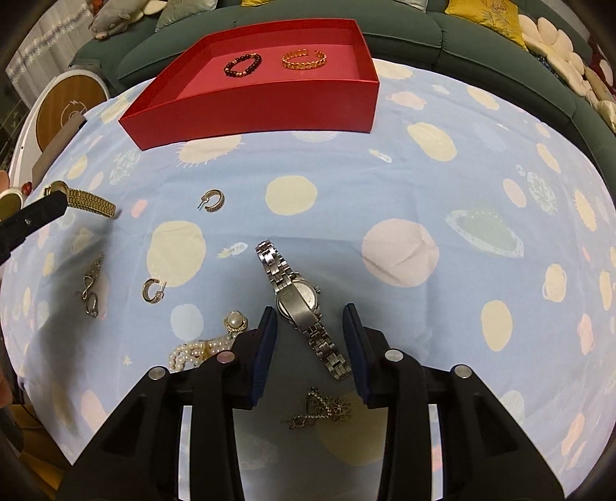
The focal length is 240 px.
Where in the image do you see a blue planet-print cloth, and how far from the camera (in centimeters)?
(385, 192), 15.2 centimeters

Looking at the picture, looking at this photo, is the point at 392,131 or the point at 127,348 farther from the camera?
the point at 392,131

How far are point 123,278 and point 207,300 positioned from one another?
84mm

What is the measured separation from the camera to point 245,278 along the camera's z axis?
137 mm

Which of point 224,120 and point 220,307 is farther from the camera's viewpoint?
point 224,120

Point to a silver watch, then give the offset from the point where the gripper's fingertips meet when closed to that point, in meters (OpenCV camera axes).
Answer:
[297, 301], offset (-0.007, -0.010, -0.009)

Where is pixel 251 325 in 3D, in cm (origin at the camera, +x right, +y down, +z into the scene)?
(-3.2, 4.3, 12.6)

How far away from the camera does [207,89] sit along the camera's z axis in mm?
230

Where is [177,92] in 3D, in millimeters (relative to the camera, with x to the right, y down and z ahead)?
(-173, -208, 226)

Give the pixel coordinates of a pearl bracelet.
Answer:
(200, 349)

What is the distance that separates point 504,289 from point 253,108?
227mm

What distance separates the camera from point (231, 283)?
0.448 feet

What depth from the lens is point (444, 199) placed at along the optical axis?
14.7 cm

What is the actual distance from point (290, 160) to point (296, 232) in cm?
6.0

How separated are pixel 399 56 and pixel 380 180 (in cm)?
77.0

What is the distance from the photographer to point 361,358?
3.11 inches

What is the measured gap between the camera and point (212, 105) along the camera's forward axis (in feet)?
0.503

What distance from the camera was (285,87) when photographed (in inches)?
5.48

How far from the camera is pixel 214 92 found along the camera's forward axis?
14.0cm

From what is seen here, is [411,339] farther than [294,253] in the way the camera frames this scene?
No
